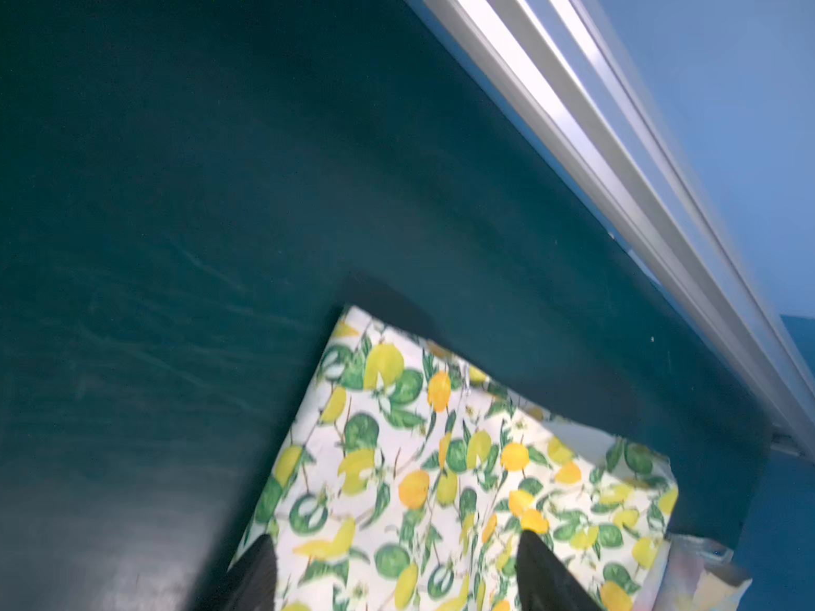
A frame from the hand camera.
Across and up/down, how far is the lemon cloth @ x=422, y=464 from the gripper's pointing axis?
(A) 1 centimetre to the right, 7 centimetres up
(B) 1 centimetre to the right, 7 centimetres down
(B) 1 centimetre to the right, 7 centimetres down
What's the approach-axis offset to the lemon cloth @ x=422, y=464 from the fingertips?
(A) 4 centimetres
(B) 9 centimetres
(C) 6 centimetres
(B) 9 centimetres
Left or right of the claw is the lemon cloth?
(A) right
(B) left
(A) right
